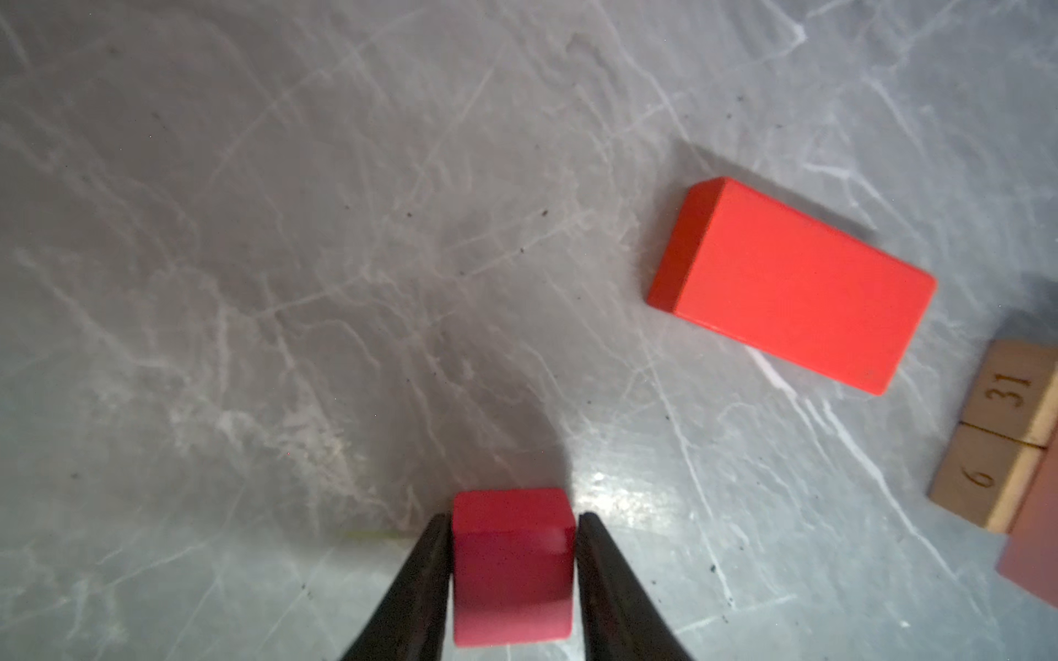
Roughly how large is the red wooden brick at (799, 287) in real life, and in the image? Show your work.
True size ≈ 6.2 cm
Opposite edges: (672, 233), (912, 335)
Apparent size = sqrt((912 - 672)^2 + (335 - 233)^2) = 261 px
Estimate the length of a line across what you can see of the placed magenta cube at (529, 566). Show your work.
True size ≈ 2.8 cm
Opposite edges: (454, 568), (573, 566)
Apparent size = sqrt((573 - 454)^2 + (568 - 566)^2) = 119 px
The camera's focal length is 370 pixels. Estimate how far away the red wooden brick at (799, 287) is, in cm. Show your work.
Distance from the camera = focal length * true size / apparent size = 370 * 6.2 / 261 = 8.8 cm
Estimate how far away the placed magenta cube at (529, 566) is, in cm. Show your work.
Distance from the camera = focal length * true size / apparent size = 370 * 2.8 / 119 = 8.7 cm
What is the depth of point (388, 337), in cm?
9.2
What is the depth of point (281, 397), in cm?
9.1
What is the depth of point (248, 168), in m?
0.082
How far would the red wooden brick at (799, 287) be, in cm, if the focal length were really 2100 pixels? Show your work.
Distance from the camera = focal length * true size / apparent size = 2100 * 6.2 / 261 = 49.9 cm
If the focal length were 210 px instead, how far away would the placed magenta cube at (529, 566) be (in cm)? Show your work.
Distance from the camera = focal length * true size / apparent size = 210 * 2.8 / 119 = 4.9 cm
